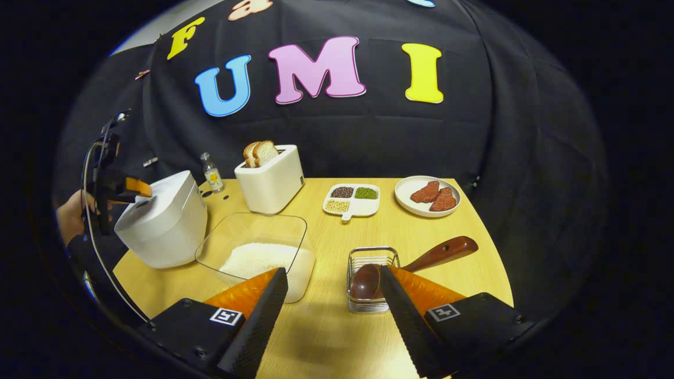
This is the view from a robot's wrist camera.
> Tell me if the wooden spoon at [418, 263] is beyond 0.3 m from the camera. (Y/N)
N
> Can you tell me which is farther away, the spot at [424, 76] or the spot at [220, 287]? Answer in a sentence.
That's the spot at [424, 76].
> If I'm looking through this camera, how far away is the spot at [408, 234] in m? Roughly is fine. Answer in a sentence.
I'd say 0.40 m.
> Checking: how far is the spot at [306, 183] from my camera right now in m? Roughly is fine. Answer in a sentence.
The depth is 0.69 m.
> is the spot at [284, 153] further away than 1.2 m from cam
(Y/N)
N
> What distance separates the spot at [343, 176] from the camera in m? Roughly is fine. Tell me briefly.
Depth: 0.79 m.
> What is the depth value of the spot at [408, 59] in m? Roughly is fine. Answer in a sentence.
Its depth is about 0.49 m.
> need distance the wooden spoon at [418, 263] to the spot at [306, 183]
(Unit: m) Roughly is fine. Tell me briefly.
Estimated: 0.56 m.
